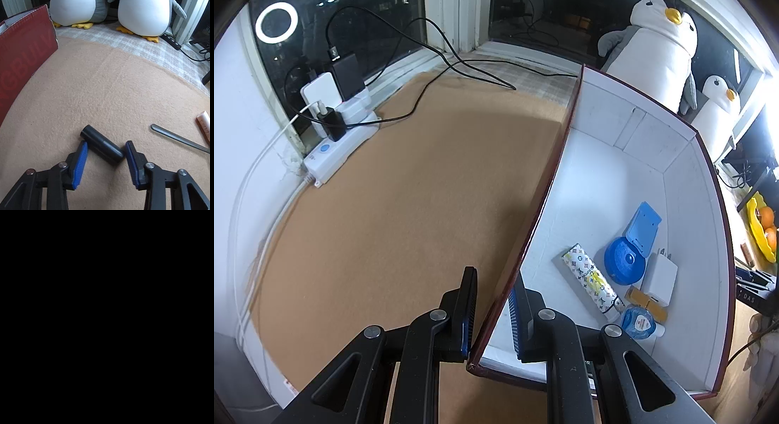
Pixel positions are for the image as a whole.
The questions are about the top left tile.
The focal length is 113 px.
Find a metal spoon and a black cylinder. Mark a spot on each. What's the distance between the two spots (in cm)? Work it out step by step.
Metal spoon: at (188, 143), depth ~ 12.5 cm
Black cylinder: at (102, 143), depth ~ 11.4 cm
Offset in the image plane ~ 12.0 cm
Depth offset = 12.5 - 11.4 = 1.1 cm
Total distance = sqrt(offset in the image plane**2 + depth offset**2) = sqrt(12.0**2 + 1.1**2) = 12.1 cm
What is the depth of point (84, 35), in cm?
20.7
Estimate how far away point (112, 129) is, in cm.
13.3
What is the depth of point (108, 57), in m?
0.176
